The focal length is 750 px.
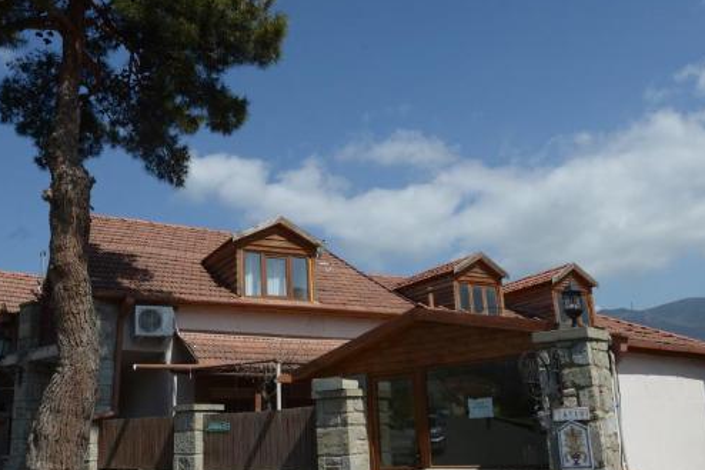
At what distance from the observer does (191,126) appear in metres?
17.4

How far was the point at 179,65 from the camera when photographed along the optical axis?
16.3m

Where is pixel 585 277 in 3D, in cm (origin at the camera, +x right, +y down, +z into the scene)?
(633, 117, 2106)

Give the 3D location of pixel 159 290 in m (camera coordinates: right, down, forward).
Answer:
(-5.15, 1.47, 19.44)

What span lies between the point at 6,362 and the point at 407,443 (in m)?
13.0

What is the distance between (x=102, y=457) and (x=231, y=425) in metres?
4.88

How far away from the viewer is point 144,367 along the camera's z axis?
18696mm

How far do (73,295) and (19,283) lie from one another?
1485 centimetres

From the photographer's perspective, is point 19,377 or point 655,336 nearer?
point 655,336

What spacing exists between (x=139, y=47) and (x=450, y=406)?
424 inches

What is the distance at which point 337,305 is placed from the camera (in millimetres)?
22113

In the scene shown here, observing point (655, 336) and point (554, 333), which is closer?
point (554, 333)

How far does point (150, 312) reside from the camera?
61.1 feet

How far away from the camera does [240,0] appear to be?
15671 millimetres

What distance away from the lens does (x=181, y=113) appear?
1723 centimetres

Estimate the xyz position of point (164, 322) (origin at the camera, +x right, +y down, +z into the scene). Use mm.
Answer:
(-4807, 2210, 18696)

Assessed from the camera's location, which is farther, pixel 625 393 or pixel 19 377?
pixel 19 377

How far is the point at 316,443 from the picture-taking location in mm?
12461

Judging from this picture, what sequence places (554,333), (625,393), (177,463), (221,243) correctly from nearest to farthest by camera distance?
(554,333)
(625,393)
(177,463)
(221,243)

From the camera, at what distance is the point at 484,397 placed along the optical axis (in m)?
11.3

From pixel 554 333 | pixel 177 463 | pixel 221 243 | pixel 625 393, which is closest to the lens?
pixel 554 333

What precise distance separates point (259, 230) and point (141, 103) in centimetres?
549

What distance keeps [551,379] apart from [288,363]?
893cm
